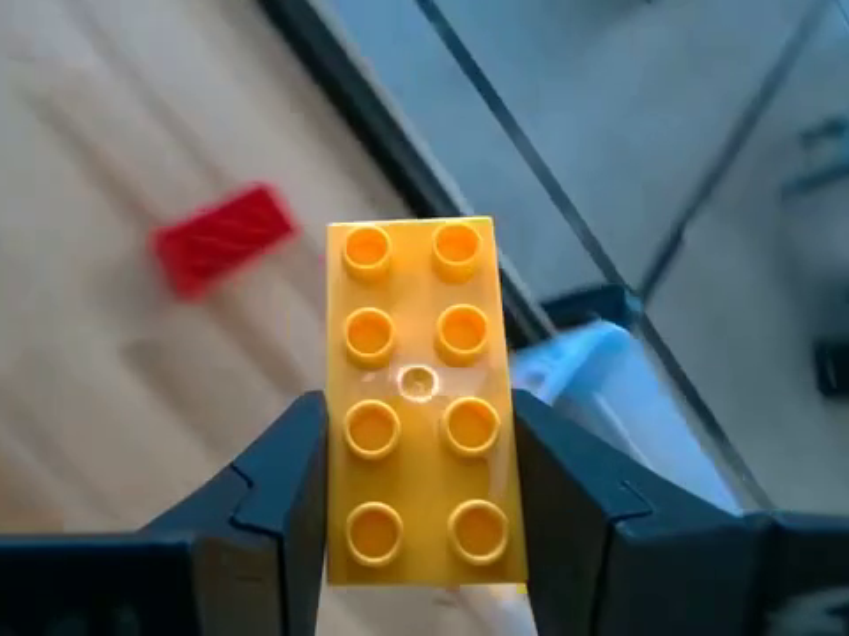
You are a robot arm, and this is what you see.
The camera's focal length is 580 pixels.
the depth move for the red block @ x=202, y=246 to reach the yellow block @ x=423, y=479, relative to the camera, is closer
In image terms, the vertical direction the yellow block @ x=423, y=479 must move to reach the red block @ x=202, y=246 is up.
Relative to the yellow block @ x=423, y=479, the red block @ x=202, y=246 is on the left in the image.
